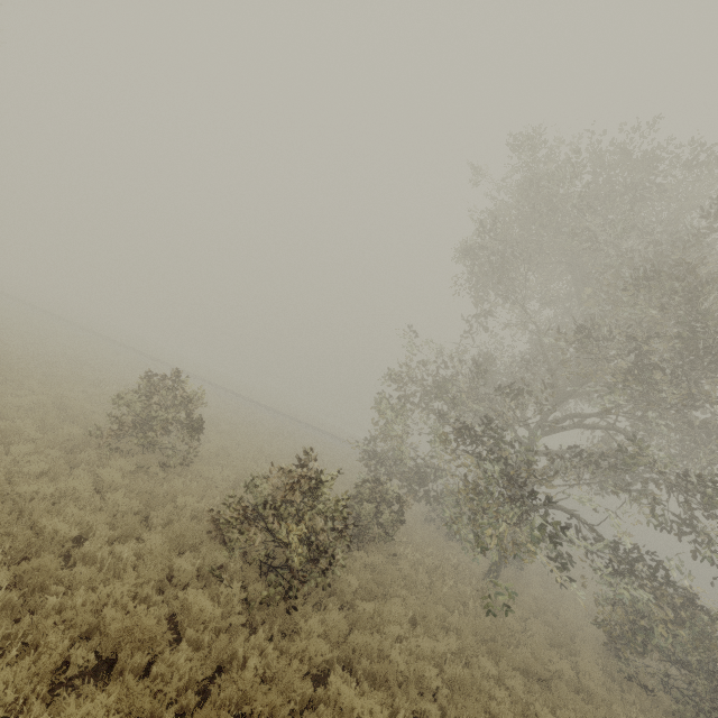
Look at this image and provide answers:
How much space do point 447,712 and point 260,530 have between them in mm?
4984

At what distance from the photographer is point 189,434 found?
12180 millimetres

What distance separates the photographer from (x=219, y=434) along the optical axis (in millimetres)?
18469

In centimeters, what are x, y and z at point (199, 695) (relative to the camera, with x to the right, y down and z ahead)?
(-236, 495, 529)

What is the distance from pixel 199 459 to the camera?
1349 cm

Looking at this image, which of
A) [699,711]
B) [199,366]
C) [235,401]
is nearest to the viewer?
[699,711]

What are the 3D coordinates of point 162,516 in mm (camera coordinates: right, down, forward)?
(-4970, 3979, 9062)

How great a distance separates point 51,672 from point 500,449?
10488mm

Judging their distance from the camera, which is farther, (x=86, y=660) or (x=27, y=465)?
(x=27, y=465)

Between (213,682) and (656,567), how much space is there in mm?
12116

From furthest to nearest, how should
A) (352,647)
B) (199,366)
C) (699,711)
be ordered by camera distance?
1. (199,366)
2. (699,711)
3. (352,647)

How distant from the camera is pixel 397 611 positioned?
30.1 ft

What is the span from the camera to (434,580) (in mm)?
12039

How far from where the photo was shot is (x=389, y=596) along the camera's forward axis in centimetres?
1055

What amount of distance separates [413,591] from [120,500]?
8.73 m

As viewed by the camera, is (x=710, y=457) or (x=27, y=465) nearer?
(x=27, y=465)

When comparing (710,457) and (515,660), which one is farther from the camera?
(710,457)

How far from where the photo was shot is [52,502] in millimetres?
8125

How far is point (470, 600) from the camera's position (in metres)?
11.8

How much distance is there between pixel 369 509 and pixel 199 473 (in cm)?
605

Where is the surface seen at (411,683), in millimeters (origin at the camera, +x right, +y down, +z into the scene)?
(989, 6160, 6809)

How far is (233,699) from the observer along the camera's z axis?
5043 millimetres
